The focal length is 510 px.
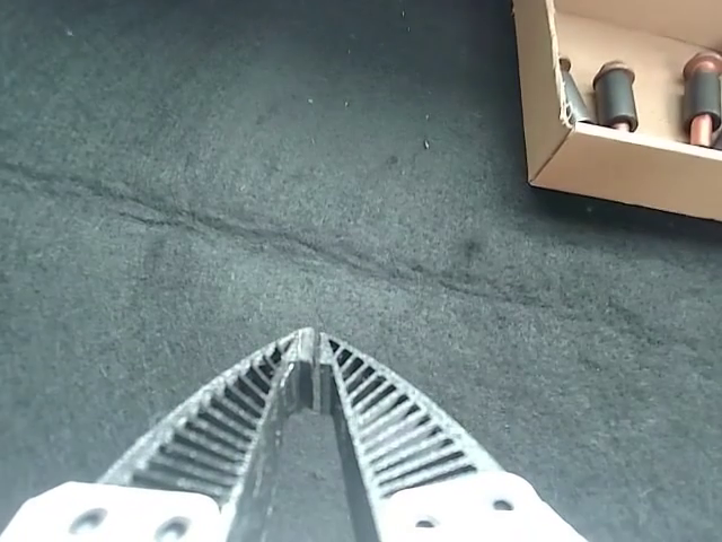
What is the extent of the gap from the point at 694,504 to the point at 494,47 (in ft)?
0.768

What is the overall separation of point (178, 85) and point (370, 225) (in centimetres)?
10.5

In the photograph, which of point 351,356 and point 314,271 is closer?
point 351,356

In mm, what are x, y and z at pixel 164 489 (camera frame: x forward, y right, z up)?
(80, -29, -35)

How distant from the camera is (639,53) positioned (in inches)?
12.14

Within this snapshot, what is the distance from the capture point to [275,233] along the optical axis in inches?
7.93

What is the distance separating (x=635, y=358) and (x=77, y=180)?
234mm

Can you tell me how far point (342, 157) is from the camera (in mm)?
225

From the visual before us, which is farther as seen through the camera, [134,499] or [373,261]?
[373,261]

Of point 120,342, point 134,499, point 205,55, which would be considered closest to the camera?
point 134,499

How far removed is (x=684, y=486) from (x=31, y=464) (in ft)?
0.738

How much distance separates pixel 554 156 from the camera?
0.714 ft

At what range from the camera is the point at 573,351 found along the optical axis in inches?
8.18

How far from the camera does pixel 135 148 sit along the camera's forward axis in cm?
20.8

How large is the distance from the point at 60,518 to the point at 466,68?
263mm

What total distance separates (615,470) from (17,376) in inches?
8.21

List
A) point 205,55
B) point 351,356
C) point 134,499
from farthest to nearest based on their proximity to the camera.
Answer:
point 205,55 → point 351,356 → point 134,499

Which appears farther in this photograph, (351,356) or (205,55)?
(205,55)

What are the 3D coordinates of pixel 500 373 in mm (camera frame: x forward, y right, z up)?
(196, 57, -41)

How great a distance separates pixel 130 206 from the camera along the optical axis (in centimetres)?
19.6

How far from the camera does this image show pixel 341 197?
8.48 inches

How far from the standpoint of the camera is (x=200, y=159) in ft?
0.692

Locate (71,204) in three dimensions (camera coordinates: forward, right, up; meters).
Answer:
(0.192, -0.104, 0.022)
